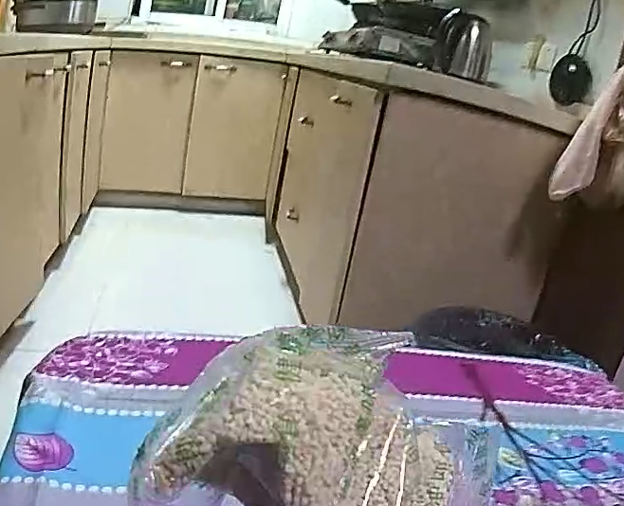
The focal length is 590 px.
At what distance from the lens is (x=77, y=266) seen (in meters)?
1.959

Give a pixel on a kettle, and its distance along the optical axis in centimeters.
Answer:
(460,38), 148.6 centimeters

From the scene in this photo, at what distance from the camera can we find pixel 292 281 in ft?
6.236

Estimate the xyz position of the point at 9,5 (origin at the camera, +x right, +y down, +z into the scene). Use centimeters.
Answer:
(-125.9, -113.7, 208.2)

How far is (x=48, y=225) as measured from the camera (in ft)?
5.662

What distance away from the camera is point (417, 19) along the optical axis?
162.9 cm

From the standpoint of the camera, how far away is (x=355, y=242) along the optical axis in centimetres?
127.4

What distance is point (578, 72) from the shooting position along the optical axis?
4.463 ft

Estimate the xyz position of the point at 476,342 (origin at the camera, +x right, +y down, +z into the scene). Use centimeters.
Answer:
(33.4, 17.5, 114.0)

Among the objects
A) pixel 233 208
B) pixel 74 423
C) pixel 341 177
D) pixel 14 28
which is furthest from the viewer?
pixel 233 208

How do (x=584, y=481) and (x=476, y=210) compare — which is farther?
(x=476, y=210)

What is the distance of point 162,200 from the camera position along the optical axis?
2734 millimetres

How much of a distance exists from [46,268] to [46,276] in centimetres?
6.4

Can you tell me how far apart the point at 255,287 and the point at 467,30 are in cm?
107.9

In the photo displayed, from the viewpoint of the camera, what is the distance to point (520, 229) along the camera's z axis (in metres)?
1.329

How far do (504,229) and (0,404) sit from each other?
123.6 cm

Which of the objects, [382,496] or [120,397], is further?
[120,397]

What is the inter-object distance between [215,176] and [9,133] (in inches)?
60.28
